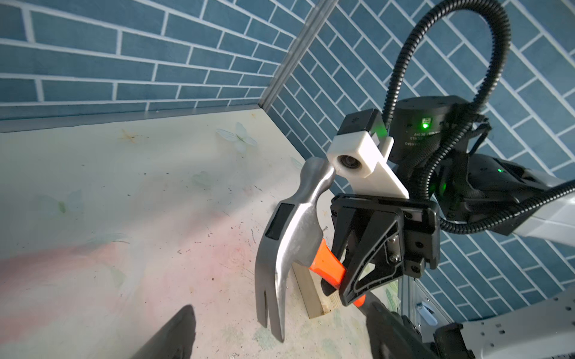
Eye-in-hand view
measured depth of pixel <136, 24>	294 mm
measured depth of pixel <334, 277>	153 mm
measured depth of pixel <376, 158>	157 mm
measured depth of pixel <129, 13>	277 mm
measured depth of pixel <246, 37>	488 mm
